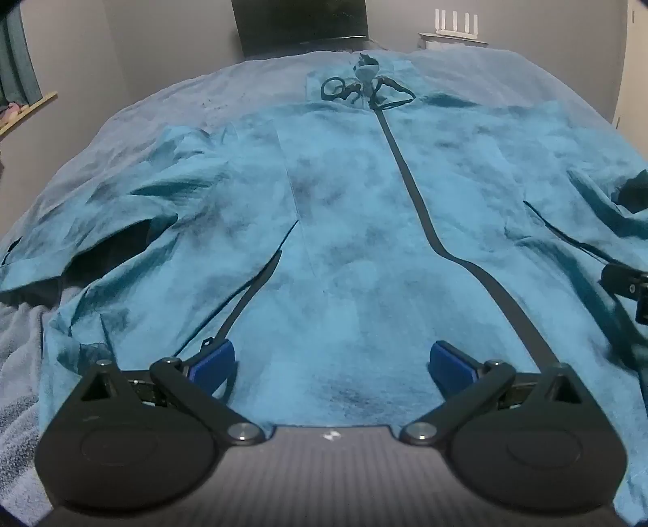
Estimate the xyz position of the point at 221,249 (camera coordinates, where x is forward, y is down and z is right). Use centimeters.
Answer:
(33.1, -2.4, -12.2)

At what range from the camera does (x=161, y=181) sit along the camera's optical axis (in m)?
0.342

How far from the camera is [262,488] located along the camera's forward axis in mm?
44

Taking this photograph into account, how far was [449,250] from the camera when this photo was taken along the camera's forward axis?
312 millimetres

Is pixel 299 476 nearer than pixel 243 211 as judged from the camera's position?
Yes

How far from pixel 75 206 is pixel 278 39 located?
67.75 inches

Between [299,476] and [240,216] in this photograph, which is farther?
[240,216]

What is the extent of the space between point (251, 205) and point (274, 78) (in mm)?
634

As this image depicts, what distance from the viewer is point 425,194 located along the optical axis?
374mm

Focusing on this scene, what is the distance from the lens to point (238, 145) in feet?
1.529

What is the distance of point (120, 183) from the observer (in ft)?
1.465

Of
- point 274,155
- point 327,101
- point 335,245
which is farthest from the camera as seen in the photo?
point 327,101

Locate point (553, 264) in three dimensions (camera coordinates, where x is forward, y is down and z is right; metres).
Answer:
(0.226, -0.006, 0.211)

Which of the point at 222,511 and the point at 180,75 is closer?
the point at 222,511

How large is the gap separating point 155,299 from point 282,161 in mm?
280

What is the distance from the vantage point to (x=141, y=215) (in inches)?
11.93

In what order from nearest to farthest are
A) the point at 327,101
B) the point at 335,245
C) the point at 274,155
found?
the point at 335,245
the point at 274,155
the point at 327,101

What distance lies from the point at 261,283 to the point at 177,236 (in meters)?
0.132

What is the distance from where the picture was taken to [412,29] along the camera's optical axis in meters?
1.431

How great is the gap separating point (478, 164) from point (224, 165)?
38.4 cm

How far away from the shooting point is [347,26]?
140.0 centimetres

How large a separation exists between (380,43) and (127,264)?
79.33 inches

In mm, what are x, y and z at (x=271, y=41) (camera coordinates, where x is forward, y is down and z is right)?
(1481, -1444, -354)
